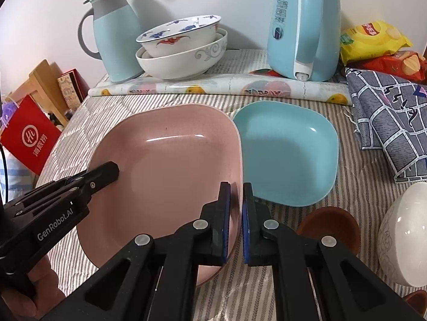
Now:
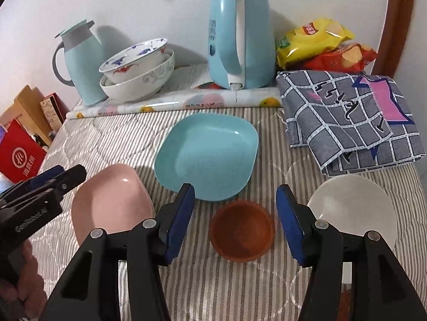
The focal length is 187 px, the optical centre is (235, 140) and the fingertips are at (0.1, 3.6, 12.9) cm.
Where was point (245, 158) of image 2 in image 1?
[325, 158]
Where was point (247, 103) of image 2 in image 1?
[315, 97]
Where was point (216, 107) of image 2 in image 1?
[280, 97]
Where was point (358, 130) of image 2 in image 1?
[418, 139]
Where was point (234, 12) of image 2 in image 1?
out of view
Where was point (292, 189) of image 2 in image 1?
[365, 194]
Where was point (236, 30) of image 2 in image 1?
[321, 15]
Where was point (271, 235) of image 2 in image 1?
[356, 244]
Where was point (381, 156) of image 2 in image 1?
out of view
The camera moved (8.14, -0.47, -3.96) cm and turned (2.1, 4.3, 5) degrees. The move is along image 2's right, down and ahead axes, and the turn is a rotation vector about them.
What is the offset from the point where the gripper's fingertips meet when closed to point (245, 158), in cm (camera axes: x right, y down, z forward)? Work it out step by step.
Same point in image 1: (325, 158)
Lens distortion: too large to triangulate
Estimated depth ≈ 26.9 cm
Right of the camera = (x - centre x) * depth / focal length = (245 - 235) * 26.9 / 187 = 1.4 cm
Down from the camera = (y - centre y) * depth / focal length = (158 - 140) * 26.9 / 187 = 2.6 cm
Offset = (right, down, depth) - fingertips = (1.4, 2.6, 26.9) - (0.1, 3.6, 12.9) = (1.3, -1.0, 14.0) cm
Between the fingers? no
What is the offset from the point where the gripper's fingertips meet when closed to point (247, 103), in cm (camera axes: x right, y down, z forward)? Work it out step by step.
Same point in image 1: (315, 97)
Lens distortion: too large to triangulate
Estimated depth ≈ 33.1 cm
Right of the camera = (x - centre x) * depth / focal length = (247 - 235) * 33.1 / 187 = 2.1 cm
Down from the camera = (y - centre y) * depth / focal length = (103 - 140) * 33.1 / 187 = -6.5 cm
Offset = (right, down, depth) - fingertips = (2.1, -6.5, 33.1) - (0.1, 3.6, 12.9) = (2.0, -10.1, 20.2) cm
Between the fingers? no
